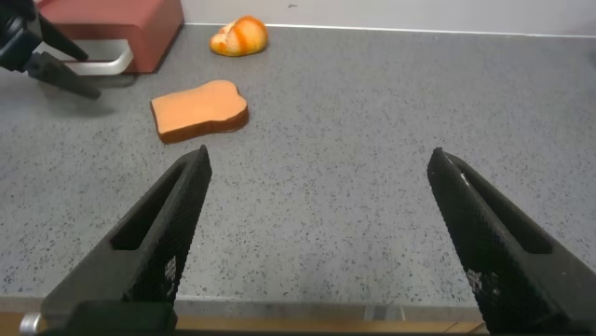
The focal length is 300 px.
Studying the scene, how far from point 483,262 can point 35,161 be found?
44.5 centimetres

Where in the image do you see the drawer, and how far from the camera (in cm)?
[121, 21], 43.8 cm

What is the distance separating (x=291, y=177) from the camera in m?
0.337

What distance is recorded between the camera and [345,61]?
1.728 ft

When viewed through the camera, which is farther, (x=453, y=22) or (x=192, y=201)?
(x=453, y=22)

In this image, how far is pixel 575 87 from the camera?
48.4 cm

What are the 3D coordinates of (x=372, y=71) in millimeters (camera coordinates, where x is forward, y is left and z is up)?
(505, -129, 167)

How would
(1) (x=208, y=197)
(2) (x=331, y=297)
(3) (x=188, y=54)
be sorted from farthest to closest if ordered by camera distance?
(3) (x=188, y=54) → (1) (x=208, y=197) → (2) (x=331, y=297)

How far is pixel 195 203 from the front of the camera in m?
0.102

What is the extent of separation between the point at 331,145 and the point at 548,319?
1.053 ft

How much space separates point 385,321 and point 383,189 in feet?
0.434

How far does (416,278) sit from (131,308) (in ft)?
0.823

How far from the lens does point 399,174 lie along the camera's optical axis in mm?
343

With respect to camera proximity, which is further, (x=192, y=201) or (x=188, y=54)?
(x=188, y=54)

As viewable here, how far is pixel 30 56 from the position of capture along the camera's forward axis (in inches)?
12.34

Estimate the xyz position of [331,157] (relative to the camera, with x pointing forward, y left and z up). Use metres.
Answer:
(0.361, -0.042, 0.017)

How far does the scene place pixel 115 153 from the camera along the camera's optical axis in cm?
35.9

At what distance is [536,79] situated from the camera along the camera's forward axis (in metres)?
0.498
